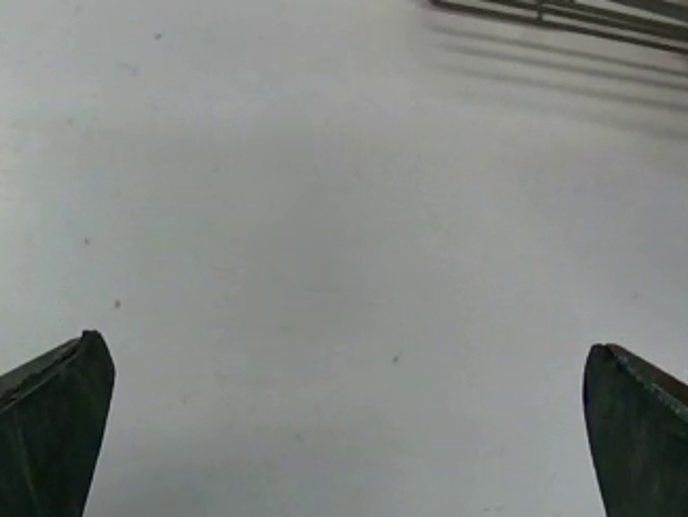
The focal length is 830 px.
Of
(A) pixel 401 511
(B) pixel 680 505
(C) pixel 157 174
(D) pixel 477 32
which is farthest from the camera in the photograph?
(D) pixel 477 32

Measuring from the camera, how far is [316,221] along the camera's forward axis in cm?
38.5

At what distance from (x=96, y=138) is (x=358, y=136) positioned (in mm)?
120

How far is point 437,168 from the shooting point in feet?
1.344

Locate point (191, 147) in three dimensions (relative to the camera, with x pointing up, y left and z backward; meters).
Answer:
(0.049, 0.066, -0.367)

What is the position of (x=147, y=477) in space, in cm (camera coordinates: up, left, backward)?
(-9.2, 8.2, -35.1)

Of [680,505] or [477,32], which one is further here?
[477,32]

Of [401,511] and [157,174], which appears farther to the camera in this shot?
[401,511]

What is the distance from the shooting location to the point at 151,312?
0.356 metres

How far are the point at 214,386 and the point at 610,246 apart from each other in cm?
22.4

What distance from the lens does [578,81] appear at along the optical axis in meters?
0.443

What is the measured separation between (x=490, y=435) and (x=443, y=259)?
0.090 meters

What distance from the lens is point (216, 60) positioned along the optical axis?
0.374 m

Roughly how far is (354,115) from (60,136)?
0.436ft

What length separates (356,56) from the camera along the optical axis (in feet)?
1.307

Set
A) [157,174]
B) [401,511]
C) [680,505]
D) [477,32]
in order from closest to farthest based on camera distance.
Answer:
[680,505] → [157,174] → [401,511] → [477,32]

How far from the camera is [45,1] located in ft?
1.148

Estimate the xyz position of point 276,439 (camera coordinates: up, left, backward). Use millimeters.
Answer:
(-81, 30, -371)

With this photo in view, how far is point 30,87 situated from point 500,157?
22.4 cm

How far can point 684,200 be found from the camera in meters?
0.464

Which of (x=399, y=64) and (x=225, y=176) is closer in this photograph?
(x=225, y=176)

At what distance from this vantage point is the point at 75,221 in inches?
13.70

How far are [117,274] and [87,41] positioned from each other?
0.327 feet
